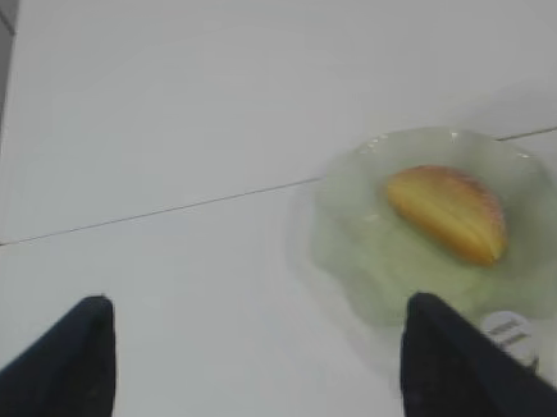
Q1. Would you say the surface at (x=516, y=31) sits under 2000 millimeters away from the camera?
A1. Yep

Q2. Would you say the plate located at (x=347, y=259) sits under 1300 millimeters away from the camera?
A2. Yep

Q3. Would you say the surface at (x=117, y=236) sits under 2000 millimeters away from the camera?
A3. Yep

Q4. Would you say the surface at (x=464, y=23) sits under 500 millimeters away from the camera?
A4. Nope

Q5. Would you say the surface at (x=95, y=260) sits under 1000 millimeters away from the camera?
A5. Yep

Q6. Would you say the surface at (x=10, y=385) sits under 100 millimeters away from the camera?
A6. Yep

